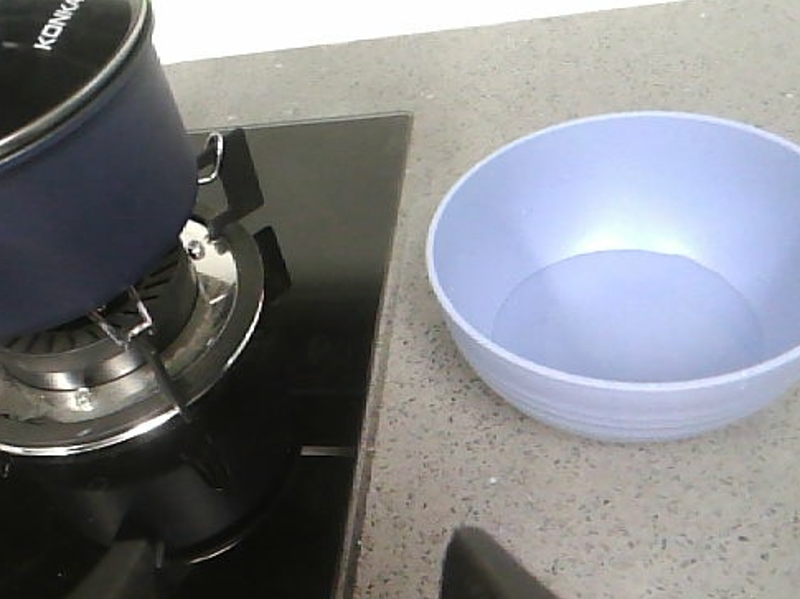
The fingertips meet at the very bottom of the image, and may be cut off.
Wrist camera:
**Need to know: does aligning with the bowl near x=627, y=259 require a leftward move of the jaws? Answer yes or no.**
no

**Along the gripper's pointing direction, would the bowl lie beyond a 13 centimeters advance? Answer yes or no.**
yes

